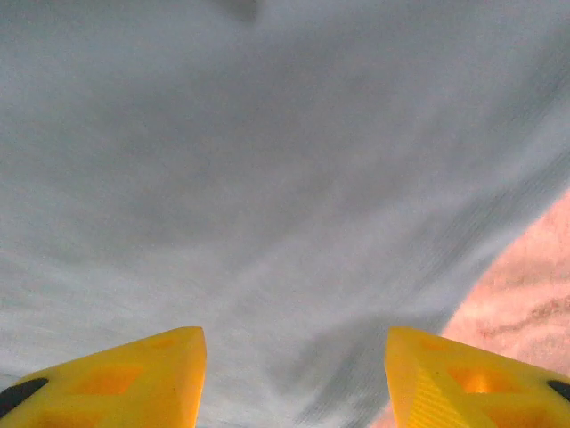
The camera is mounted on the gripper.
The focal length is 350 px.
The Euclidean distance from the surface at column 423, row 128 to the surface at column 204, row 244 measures 80 mm.
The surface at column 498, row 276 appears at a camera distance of 151 mm.
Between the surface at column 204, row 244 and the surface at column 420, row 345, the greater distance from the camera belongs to the surface at column 204, row 244.
